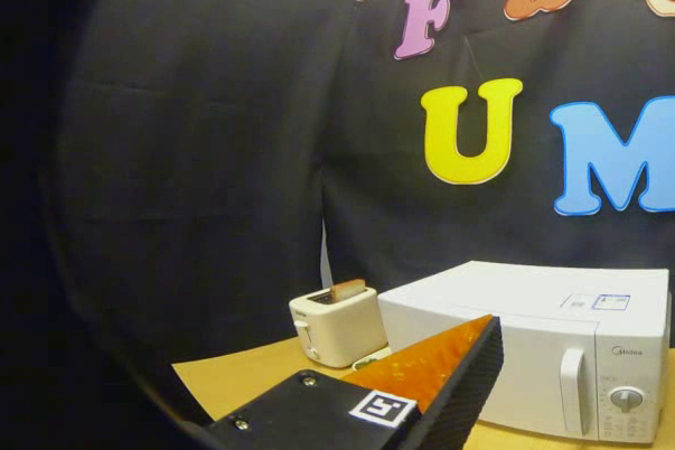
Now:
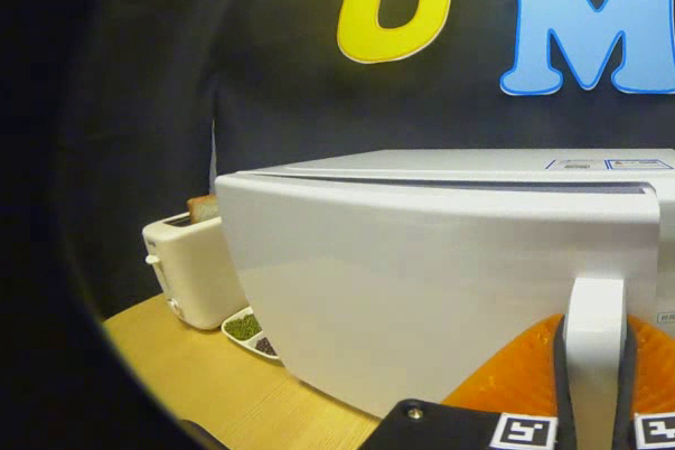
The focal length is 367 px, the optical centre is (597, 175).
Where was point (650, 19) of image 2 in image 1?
[669, 148]
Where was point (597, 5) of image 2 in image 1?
[625, 139]
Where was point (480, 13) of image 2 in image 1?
[535, 145]
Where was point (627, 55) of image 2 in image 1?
[650, 181]
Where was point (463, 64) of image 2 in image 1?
[527, 188]
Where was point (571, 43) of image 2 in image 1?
[606, 173]
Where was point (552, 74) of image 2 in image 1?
[593, 199]
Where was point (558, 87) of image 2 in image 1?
[597, 209]
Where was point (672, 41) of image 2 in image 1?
out of view
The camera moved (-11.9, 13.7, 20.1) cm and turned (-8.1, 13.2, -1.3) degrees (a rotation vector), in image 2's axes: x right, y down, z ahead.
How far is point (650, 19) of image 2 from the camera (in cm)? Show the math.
In image 1: (669, 148)
Lens distortion: too large to triangulate
Depth by eye ≈ 59.4 cm
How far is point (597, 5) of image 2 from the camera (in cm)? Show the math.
In image 1: (625, 139)
Lens distortion: too large to triangulate
Depth by eye ≈ 58.9 cm
